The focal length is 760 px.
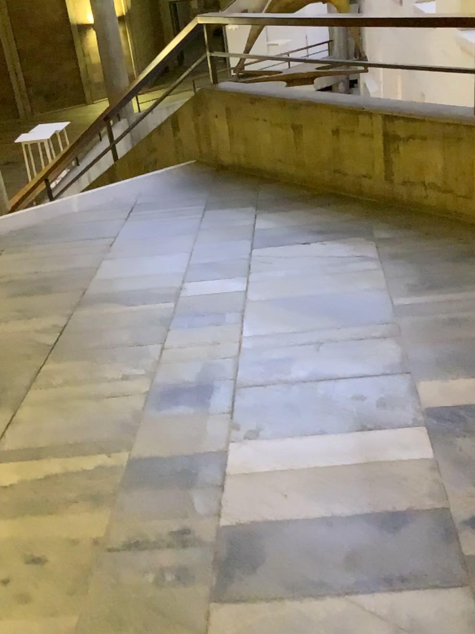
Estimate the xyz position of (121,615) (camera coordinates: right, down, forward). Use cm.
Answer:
(-27, 69, 181)

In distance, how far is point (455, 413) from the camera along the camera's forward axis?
232 cm

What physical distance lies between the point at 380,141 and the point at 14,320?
6.69 ft

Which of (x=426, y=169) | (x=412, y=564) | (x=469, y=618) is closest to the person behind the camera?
(x=469, y=618)

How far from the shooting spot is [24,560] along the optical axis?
6.60 feet

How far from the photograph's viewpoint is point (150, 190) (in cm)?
482

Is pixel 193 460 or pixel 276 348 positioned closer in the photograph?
pixel 193 460

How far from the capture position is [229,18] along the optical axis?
4772 millimetres

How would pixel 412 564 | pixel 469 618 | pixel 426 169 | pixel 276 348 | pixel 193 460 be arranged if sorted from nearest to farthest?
pixel 469 618 < pixel 412 564 < pixel 193 460 < pixel 276 348 < pixel 426 169

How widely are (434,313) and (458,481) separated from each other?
983 mm

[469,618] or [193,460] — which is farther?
[193,460]

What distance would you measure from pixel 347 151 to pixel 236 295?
135 cm

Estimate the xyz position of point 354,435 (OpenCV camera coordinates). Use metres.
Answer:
(0.35, 0.35, 2.29)

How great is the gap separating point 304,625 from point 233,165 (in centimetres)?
362

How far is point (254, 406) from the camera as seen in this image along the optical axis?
2496 millimetres

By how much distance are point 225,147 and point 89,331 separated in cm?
220

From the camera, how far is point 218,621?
1751 millimetres

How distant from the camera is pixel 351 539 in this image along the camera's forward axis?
1912 millimetres

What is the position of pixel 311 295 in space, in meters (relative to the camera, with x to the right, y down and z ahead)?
(0.31, -0.09, 3.18)

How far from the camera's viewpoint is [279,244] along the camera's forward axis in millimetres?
3725

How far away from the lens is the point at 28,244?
421cm

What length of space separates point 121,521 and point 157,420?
18.1 inches
